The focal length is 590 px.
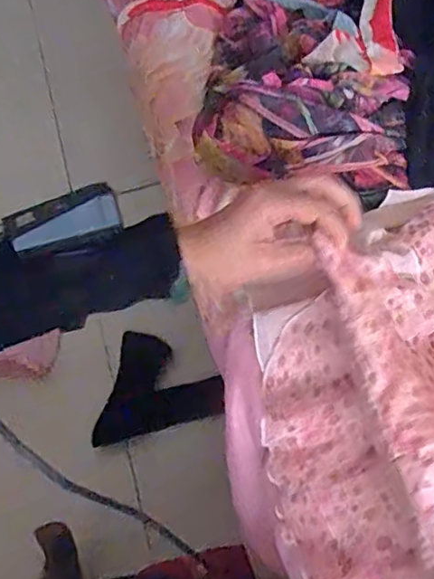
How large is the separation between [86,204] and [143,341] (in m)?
0.611

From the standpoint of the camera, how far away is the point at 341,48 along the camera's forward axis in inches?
23.99

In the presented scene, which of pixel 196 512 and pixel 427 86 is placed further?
pixel 196 512

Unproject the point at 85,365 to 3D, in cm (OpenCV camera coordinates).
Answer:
(-19.9, 11.5, 99.2)

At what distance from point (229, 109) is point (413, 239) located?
0.216 metres

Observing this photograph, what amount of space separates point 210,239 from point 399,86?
0.972 ft

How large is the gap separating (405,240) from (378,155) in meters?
0.095

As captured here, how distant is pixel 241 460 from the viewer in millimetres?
578

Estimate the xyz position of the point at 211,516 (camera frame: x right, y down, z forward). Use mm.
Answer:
(-1, 318, 882)

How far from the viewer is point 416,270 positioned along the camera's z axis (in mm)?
495

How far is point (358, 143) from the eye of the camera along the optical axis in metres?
0.539

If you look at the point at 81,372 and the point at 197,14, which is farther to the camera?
the point at 81,372

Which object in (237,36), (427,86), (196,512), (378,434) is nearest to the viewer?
(378,434)

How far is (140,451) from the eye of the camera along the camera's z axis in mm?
923

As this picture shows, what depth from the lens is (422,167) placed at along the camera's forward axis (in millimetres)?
545

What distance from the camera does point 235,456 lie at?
0.578 meters

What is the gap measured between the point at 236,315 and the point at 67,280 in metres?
0.179

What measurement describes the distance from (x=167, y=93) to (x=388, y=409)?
49.9cm

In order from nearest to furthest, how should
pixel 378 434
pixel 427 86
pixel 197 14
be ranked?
pixel 378 434 → pixel 427 86 → pixel 197 14

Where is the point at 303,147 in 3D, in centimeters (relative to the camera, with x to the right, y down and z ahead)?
(8.2, -13.4, 53.4)

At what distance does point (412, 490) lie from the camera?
37.3 centimetres

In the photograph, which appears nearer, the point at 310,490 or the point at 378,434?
the point at 378,434

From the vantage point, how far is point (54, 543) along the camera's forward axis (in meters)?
0.808
